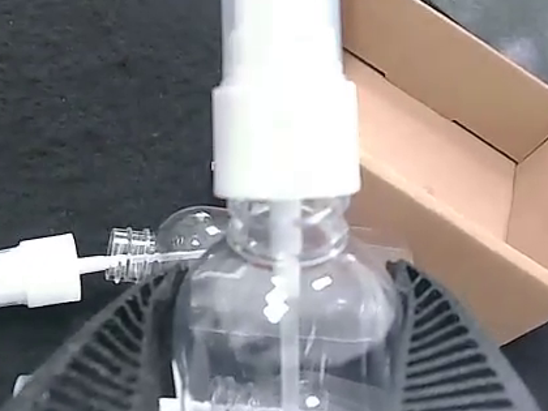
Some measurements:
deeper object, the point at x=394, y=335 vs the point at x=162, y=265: the point at x=162, y=265
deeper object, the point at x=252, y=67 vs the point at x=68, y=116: the point at x=68, y=116
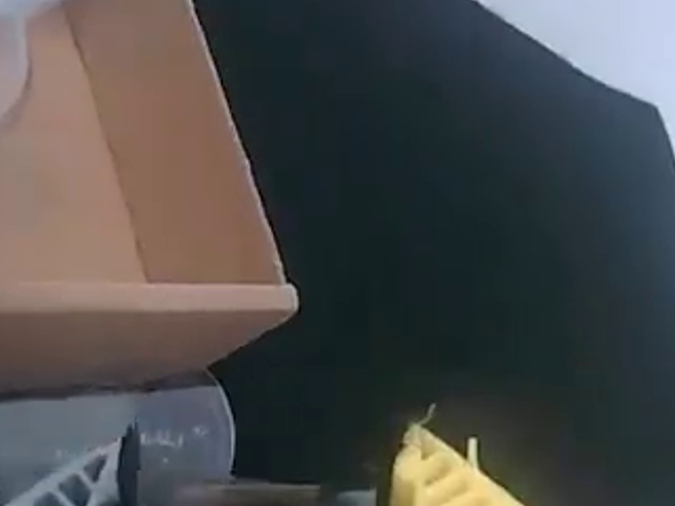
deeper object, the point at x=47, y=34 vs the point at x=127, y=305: the point at x=47, y=34
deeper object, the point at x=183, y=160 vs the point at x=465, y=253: the point at x=465, y=253
